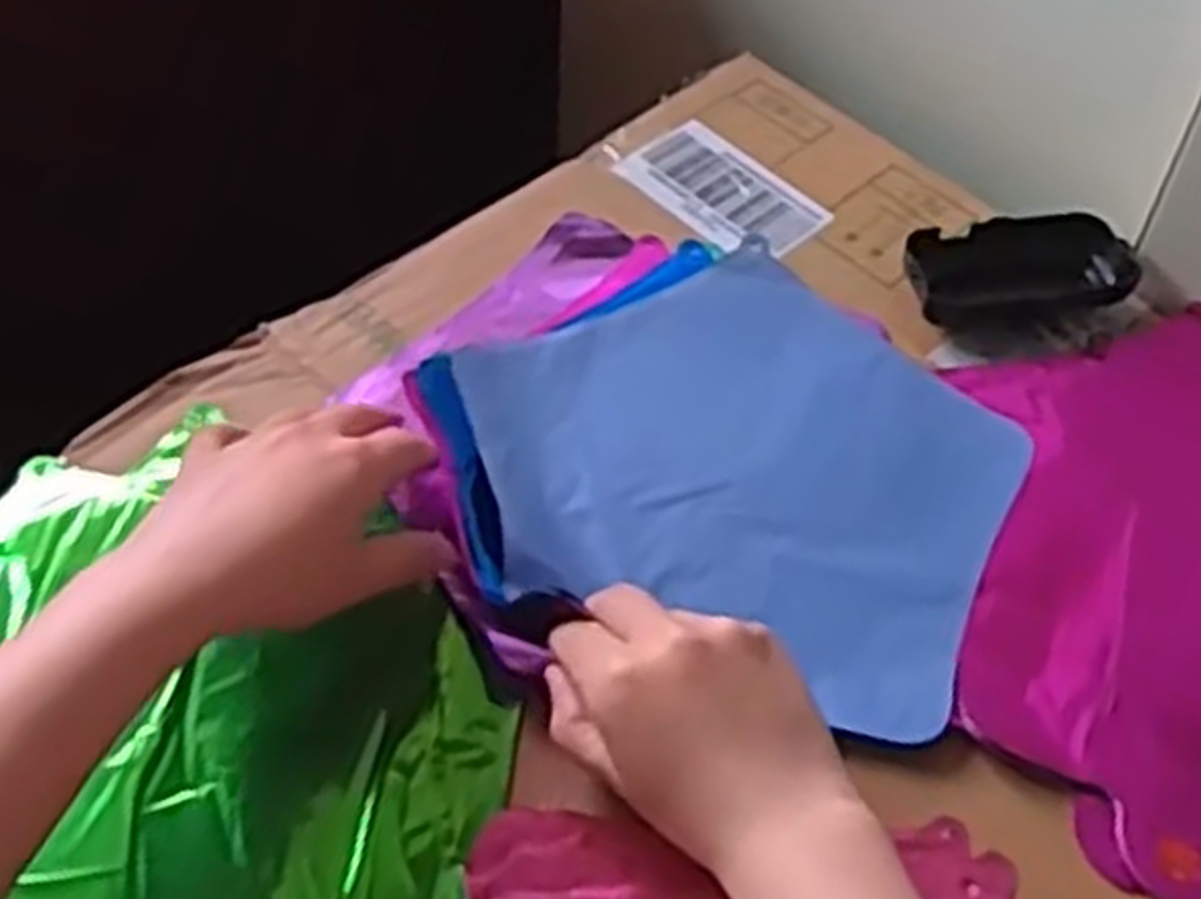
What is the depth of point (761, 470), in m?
0.602
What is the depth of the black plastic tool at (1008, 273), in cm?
70.0
